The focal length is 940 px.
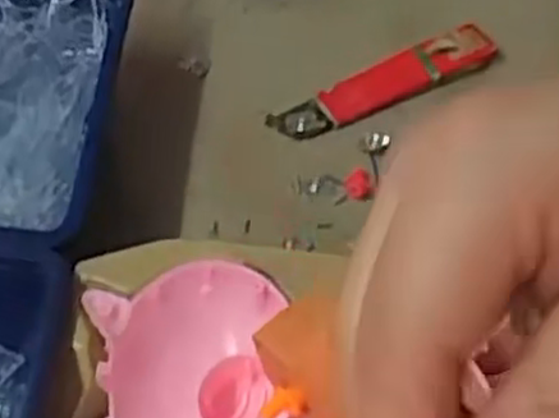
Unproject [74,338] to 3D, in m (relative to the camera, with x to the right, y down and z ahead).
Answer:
(-0.066, 0.042, 0.304)

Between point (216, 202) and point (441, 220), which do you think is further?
point (216, 202)

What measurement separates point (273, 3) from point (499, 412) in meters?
0.333

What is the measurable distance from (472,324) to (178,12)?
1.125 feet

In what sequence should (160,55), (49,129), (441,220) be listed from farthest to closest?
(160,55)
(49,129)
(441,220)

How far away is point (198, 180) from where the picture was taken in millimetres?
393

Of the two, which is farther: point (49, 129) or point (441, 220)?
point (49, 129)

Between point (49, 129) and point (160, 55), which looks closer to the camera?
point (49, 129)

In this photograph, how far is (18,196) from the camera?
0.358m

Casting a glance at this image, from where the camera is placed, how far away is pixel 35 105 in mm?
376

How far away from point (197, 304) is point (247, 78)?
0.144 m

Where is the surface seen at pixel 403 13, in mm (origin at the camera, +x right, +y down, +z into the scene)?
(59, -93, 451)

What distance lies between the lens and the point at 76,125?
36.7 centimetres

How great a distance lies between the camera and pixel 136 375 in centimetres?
31.1

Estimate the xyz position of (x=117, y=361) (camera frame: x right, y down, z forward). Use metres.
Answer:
(-0.053, 0.050, 0.307)

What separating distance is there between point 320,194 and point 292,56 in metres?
0.080

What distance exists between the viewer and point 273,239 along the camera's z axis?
384 millimetres

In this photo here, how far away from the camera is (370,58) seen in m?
0.438

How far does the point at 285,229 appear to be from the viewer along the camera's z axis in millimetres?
384

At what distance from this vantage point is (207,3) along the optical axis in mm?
461

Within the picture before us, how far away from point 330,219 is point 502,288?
236 millimetres

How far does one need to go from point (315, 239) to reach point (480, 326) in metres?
0.235

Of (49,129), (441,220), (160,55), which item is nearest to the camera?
(441,220)
